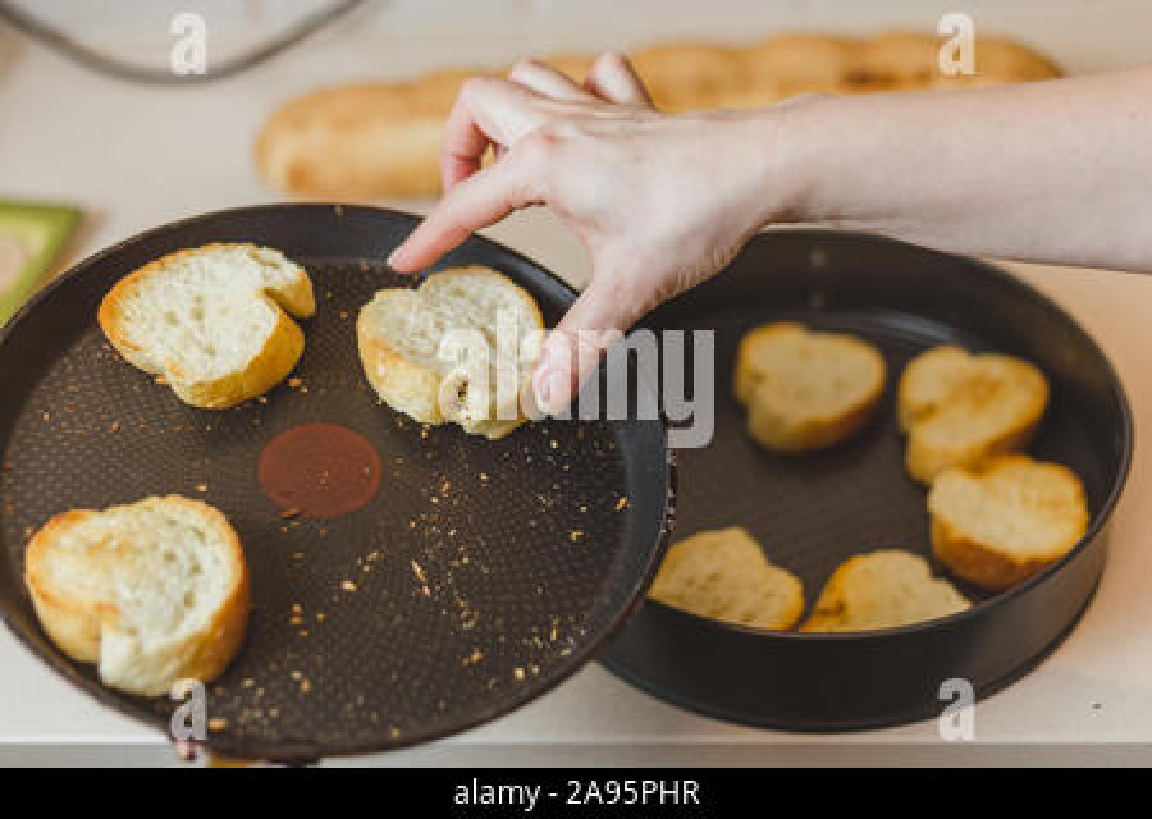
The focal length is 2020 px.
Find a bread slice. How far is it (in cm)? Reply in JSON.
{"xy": [142, 592], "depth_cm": 75.0}
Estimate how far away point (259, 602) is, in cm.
76.3
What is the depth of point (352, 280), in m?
0.866
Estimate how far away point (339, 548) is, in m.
0.777
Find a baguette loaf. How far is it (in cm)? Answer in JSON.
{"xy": [679, 78], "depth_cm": 113.1}
